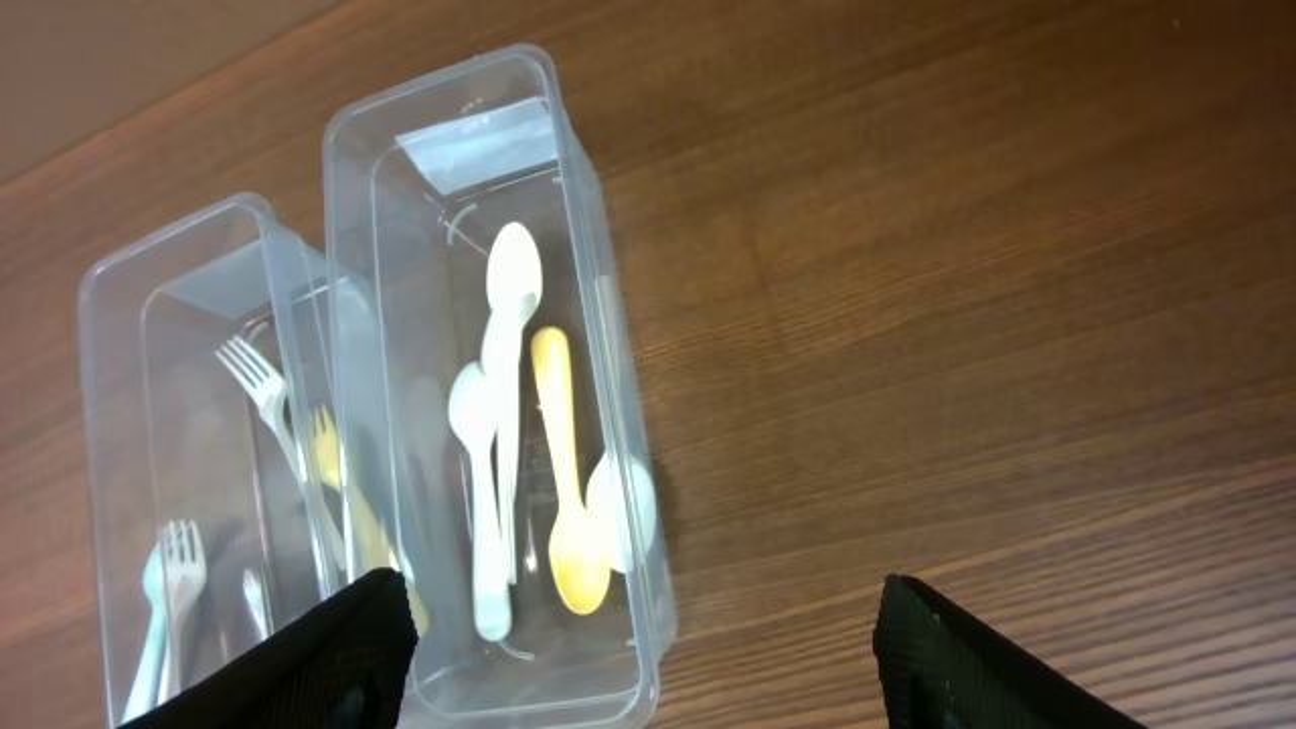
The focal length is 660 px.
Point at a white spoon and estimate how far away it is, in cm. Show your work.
Position in the image: (474, 412)
Edge pixels: (469, 365), (488, 640)
Apparent size = √((488 - 469)² + (640 - 365)²) = 276 px
Actual size ≈ 15.8 cm
Depth = focal length × actual size / apparent size = 660 × 15.8 / 276 = 37.8 cm
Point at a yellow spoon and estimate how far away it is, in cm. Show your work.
Position in the image: (582, 576)
Edge pixels: (537, 332), (588, 613)
Apparent size = √((588 - 537)² + (613 - 332)²) = 286 px
Actual size ≈ 15.9 cm
Depth = focal length × actual size / apparent size = 660 × 15.9 / 286 = 36.7 cm
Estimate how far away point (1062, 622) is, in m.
0.301
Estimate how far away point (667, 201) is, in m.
0.402
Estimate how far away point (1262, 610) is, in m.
0.284
